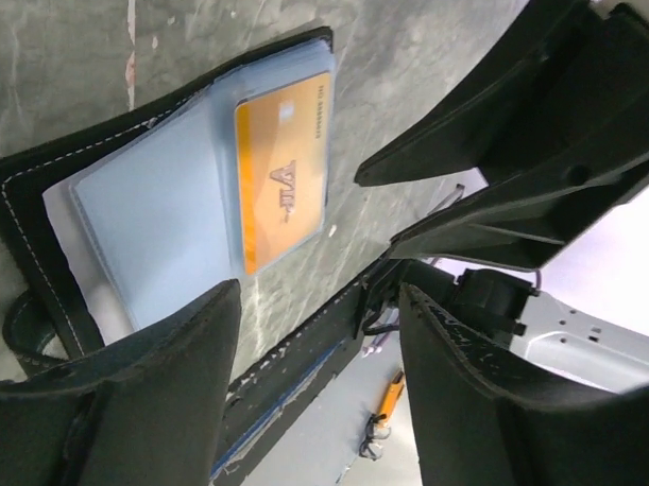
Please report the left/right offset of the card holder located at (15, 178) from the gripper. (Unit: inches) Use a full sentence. The off-center distance of the card holder located at (15, 178) from the gripper centerline is 2.9 inches to the left.
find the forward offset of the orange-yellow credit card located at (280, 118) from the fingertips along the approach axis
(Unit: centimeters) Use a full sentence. Measured along the approach axis, the fingertips are short of the orange-yellow credit card located at (280, 118) by 7.2 centimeters.
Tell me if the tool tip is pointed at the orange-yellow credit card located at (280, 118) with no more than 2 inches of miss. yes
